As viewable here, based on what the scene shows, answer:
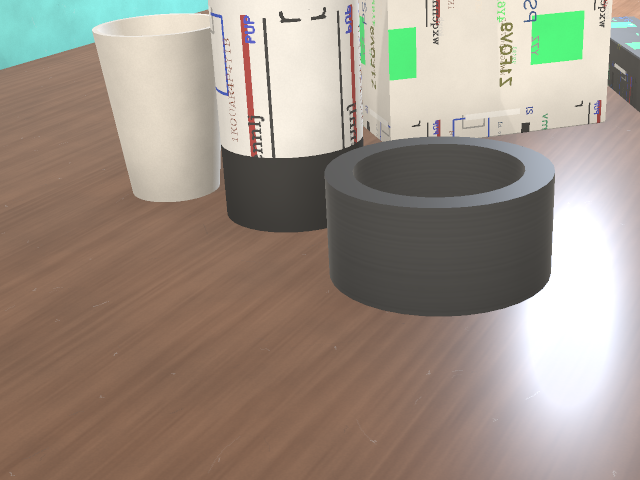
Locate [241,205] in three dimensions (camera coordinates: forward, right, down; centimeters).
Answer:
(51.2, -4.1, -1.8)

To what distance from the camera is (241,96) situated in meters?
0.486

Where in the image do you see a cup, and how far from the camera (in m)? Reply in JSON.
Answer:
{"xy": [163, 102], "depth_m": 0.530}

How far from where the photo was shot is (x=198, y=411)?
0.350 metres

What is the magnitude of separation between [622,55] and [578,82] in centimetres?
8.8

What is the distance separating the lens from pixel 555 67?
640mm

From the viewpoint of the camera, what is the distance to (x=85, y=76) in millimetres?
885

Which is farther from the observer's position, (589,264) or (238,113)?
(238,113)

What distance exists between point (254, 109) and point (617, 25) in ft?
1.384

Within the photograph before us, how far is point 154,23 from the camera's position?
1.894 ft

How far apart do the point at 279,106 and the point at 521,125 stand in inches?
8.92

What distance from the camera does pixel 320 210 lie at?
504mm

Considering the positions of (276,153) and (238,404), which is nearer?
(238,404)

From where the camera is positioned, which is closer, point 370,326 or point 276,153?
point 370,326

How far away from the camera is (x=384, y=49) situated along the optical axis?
2.014 feet

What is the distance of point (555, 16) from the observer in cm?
62.7

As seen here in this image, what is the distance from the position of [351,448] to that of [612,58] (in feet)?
1.670

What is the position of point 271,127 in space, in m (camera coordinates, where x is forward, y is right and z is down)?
(0.485, -0.024, -0.055)
